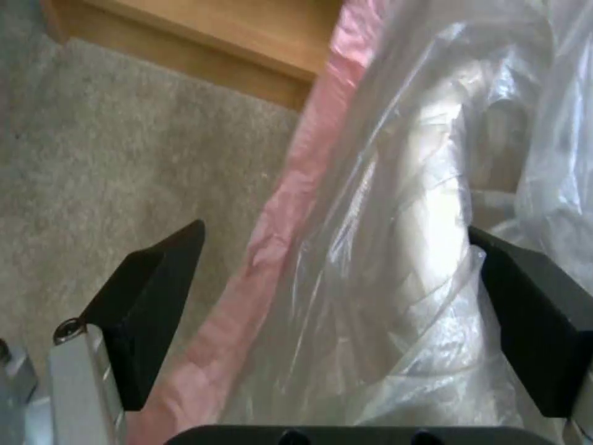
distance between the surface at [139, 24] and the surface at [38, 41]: 5.1 in
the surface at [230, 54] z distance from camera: 14.9 in
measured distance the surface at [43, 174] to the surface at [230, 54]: 9.1 in
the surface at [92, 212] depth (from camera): 12.8 in
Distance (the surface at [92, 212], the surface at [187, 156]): 4.4 in
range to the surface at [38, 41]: 14.5 in
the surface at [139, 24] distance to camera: 14.1 in
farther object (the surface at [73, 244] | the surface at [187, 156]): The surface at [187, 156]
